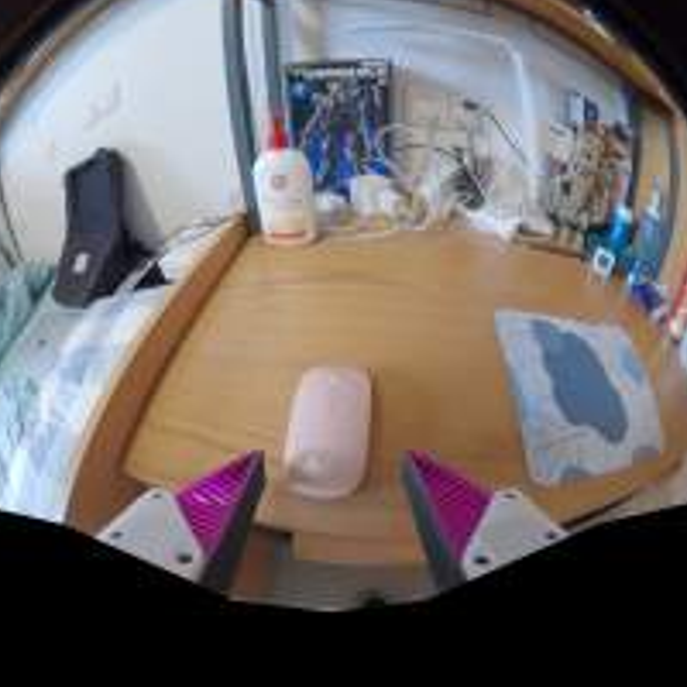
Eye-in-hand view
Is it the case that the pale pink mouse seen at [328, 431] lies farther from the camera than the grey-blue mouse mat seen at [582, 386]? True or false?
false
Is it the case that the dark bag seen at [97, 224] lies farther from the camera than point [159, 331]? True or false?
true
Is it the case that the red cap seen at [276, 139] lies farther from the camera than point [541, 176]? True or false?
false
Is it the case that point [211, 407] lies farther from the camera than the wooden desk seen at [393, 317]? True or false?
false
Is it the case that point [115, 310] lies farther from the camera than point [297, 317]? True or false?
true
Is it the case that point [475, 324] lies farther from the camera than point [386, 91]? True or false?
false
